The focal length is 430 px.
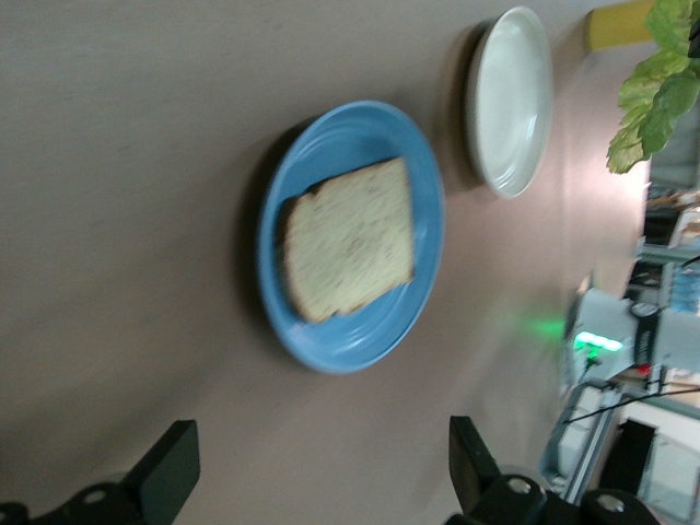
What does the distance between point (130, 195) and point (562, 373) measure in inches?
37.49

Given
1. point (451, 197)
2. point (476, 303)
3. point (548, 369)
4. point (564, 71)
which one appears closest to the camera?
point (451, 197)

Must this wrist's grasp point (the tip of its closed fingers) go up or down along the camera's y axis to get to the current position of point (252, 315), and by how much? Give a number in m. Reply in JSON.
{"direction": "up", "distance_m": 0.030}

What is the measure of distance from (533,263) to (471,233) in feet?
0.746

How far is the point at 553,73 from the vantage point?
618mm

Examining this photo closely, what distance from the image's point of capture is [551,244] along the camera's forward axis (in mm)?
728

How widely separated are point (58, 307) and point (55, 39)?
118 millimetres

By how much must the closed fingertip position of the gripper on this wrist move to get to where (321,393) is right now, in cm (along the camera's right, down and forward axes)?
(-1.6, 4.0, 17.9)

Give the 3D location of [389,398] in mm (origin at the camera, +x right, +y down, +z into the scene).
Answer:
(36, 130, 419)

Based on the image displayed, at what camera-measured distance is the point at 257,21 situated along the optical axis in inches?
9.86

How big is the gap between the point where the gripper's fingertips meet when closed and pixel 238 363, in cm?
13.1

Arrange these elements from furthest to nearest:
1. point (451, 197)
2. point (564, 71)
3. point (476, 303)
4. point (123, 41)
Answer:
1. point (564, 71)
2. point (476, 303)
3. point (451, 197)
4. point (123, 41)

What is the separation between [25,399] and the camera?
0.631 ft

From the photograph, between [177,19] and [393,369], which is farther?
[393,369]

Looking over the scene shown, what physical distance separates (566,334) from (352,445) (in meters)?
0.682

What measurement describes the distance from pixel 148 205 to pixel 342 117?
0.144m

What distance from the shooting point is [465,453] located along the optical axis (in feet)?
0.411

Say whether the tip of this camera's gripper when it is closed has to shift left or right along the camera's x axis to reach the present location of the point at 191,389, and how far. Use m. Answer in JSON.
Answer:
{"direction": "left", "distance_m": 0.087}

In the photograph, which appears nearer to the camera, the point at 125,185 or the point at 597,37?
the point at 125,185

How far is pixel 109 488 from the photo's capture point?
0.349 ft

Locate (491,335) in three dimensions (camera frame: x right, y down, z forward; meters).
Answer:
(0.192, 0.094, 0.587)

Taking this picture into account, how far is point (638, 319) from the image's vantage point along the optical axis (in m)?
0.841

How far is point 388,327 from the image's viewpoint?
370 millimetres

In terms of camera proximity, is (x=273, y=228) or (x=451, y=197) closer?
(x=273, y=228)

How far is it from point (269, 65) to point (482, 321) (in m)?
0.419

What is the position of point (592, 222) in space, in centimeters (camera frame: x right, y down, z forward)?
(52.4, -9.8, 92.3)

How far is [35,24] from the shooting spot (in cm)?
17.6
